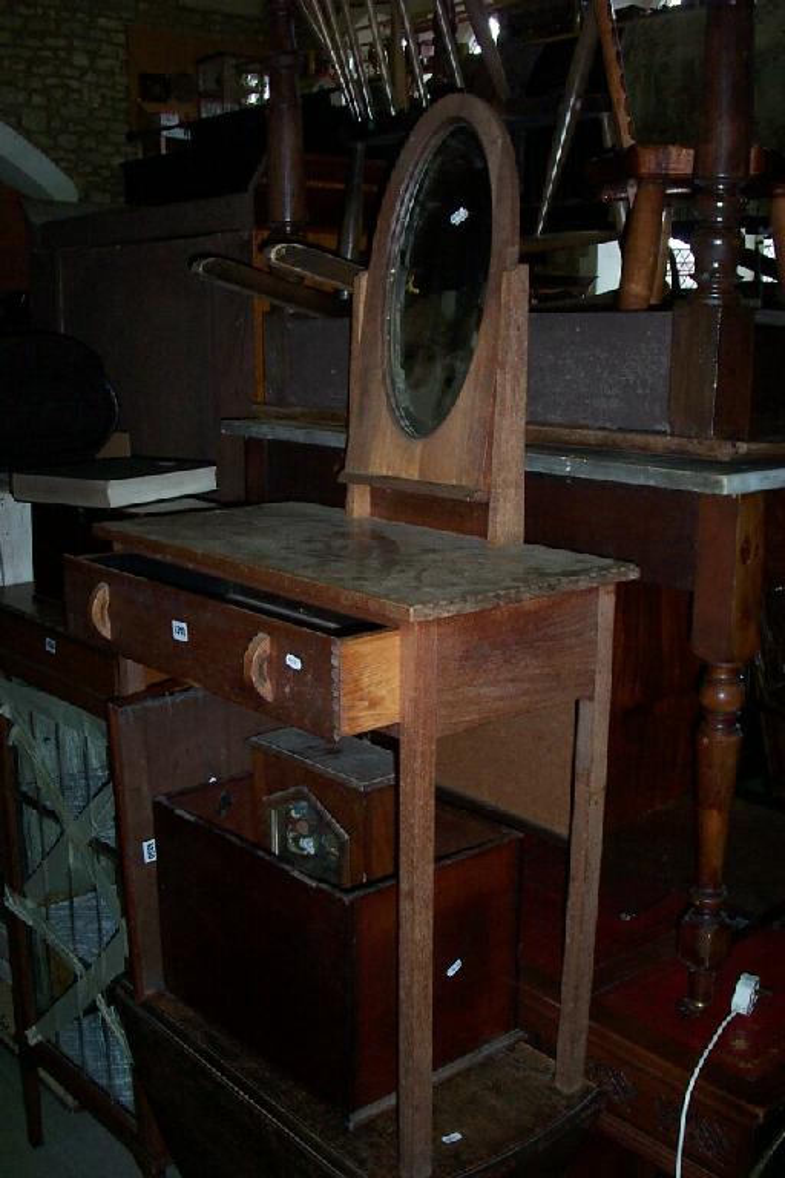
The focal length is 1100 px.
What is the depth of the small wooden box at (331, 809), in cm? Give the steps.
Edges: (347, 739), (347, 889)
Actual size ~ 22.9 cm
Size in pixels = 889 - 739 = 150 px
Depth = focal length * actual size / size in pixels = 1100 * 22.9 / 150 = 167.9 cm
